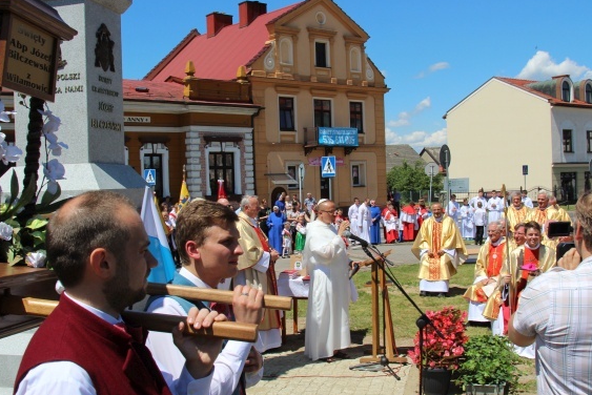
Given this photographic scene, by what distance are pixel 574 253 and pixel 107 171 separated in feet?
11.6

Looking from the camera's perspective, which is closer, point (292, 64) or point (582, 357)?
point (582, 357)

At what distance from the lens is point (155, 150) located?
2944 centimetres

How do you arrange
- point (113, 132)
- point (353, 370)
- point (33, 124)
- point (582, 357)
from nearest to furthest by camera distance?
point (582, 357) → point (33, 124) → point (113, 132) → point (353, 370)

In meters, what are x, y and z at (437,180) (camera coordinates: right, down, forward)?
(13.60, -1.66, 64.87)

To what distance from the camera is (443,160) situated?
13677 millimetres

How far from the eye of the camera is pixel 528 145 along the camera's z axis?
47.4 m

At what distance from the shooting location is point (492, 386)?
6518 millimetres

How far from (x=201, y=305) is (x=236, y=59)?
3379 cm

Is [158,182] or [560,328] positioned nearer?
[560,328]

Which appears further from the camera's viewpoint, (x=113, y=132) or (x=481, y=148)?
(x=481, y=148)

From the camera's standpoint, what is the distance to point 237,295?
1.92m

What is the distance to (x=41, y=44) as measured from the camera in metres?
3.29

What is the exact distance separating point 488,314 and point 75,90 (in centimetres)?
635

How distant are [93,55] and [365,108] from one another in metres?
32.1

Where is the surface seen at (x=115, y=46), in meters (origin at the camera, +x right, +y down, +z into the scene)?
(-1.49, -1.24, 5.62)

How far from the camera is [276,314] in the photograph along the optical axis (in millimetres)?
8832

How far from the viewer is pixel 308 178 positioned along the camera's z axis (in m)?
34.2

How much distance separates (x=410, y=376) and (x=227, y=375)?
219 inches

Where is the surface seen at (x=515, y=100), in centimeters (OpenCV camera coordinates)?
(1555, -688, 4781)

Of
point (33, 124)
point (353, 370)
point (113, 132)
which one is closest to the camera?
point (33, 124)

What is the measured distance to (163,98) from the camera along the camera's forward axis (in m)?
29.5

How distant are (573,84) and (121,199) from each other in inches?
2018
